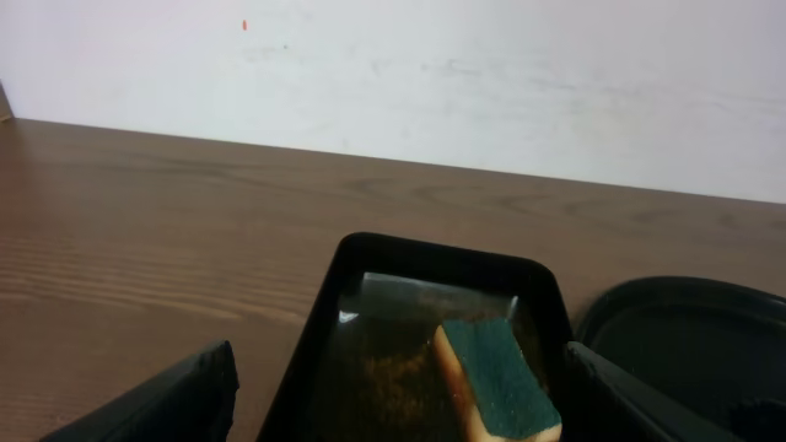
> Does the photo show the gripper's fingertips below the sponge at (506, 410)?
No.
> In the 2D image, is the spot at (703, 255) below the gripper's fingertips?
No.
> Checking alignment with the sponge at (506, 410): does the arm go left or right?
Right for the sponge at (506, 410).
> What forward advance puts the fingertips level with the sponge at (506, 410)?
That'd be 9.3 centimeters.
